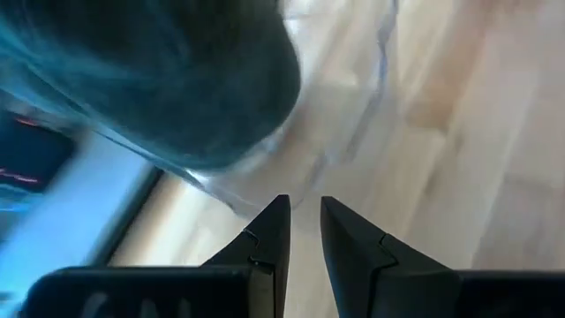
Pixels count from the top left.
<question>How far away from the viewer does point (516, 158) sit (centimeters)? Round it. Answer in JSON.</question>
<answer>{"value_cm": 20}</answer>
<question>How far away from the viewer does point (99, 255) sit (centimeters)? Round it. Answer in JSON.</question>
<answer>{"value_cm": 36}</answer>
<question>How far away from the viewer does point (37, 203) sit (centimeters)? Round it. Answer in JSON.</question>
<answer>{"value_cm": 231}</answer>
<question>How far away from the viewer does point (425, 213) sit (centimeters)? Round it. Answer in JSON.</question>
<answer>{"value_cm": 22}</answer>
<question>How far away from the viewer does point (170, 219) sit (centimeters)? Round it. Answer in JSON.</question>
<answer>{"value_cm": 34}</answer>
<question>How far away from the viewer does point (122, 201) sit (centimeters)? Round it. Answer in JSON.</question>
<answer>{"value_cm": 38}</answer>
